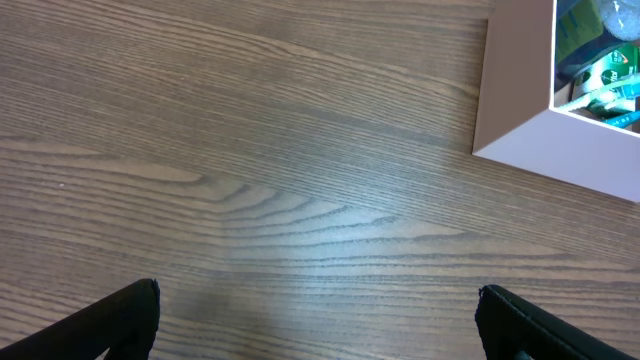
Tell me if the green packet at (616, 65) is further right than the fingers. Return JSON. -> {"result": true}
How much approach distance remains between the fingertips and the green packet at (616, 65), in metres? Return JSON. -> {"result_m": 0.302}
